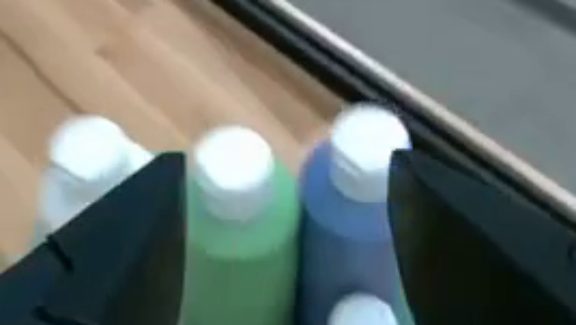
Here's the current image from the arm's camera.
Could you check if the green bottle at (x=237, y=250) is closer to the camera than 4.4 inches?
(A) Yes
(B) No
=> (B) No
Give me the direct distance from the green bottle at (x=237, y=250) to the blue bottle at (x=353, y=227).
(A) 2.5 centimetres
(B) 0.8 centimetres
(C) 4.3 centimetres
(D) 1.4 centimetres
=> (C) 4.3 centimetres
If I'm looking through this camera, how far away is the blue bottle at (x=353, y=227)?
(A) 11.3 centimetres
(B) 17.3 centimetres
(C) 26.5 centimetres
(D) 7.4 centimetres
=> (C) 26.5 centimetres
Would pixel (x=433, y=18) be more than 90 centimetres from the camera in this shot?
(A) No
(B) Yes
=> (B) Yes
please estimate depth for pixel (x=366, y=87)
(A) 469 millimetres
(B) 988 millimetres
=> (A) 469 millimetres
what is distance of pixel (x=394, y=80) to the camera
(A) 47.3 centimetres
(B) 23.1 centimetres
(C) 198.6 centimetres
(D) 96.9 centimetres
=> (A) 47.3 centimetres
